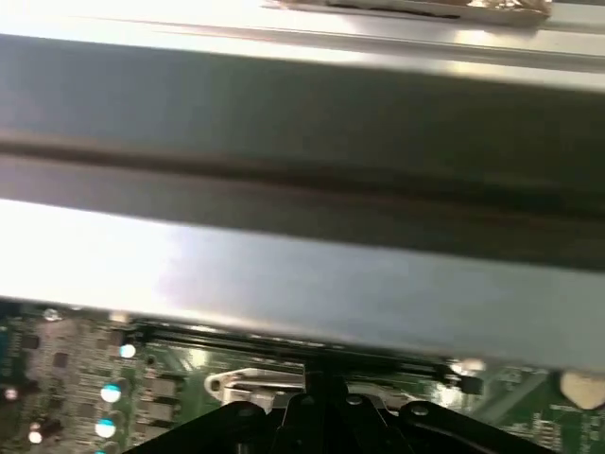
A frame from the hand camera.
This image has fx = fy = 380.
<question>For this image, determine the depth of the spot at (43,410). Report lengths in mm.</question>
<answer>around 176 mm</answer>
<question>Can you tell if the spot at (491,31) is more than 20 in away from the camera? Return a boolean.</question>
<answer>false</answer>
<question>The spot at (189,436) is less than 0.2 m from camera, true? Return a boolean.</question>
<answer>true</answer>
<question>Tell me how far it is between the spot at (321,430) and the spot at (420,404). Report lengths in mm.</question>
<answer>around 33 mm</answer>
